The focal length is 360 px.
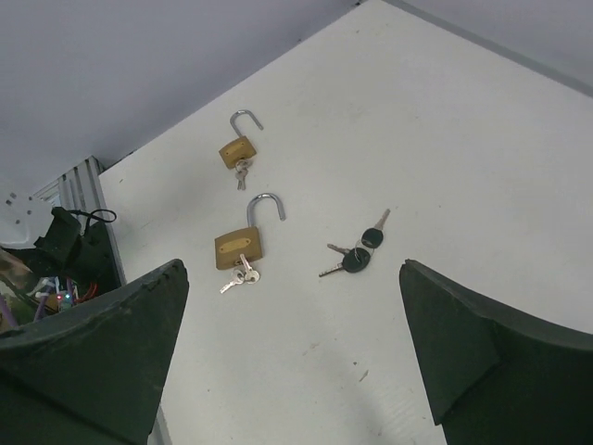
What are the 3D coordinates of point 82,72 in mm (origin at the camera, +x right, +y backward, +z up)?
(-407, -673, 287)

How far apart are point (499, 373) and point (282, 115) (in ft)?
2.08

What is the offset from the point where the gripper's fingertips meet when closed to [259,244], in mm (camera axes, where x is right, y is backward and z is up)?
(-53, -369, -10)

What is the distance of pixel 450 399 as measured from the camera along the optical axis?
10.2 cm

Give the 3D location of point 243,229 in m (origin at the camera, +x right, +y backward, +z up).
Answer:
(-0.080, -0.531, -0.006)

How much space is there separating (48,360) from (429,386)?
0.11m

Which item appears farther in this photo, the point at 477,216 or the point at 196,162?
the point at 196,162

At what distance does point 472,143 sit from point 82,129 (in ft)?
2.42

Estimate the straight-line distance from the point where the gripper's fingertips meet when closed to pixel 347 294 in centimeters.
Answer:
31.3

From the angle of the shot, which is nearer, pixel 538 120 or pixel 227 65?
pixel 538 120

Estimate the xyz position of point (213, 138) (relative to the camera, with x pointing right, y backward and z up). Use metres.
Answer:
(-0.161, -0.686, 0.165)

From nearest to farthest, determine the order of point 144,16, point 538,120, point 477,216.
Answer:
point 477,216, point 538,120, point 144,16

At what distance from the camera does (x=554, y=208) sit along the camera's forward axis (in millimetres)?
426

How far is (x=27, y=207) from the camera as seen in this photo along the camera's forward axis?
1.489ft

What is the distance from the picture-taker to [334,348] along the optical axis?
1.378ft

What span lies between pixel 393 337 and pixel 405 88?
413 mm

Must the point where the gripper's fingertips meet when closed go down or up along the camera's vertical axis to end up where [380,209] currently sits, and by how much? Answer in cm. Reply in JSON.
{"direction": "up", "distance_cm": 3.8}

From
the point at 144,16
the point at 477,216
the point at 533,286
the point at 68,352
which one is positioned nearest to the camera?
the point at 68,352

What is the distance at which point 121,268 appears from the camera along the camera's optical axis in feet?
1.93

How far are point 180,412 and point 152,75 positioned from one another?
2.087 ft

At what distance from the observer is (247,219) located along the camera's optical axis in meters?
0.56

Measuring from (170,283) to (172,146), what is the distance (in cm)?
64.5

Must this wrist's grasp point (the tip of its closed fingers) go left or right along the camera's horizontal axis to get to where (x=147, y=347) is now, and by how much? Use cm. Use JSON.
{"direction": "left", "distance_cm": 4.4}

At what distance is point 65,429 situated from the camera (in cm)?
7.4

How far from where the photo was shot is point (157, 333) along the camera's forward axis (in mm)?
117

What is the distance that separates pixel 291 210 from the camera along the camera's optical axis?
1.780 feet

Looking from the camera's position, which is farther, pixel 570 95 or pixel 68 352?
pixel 570 95
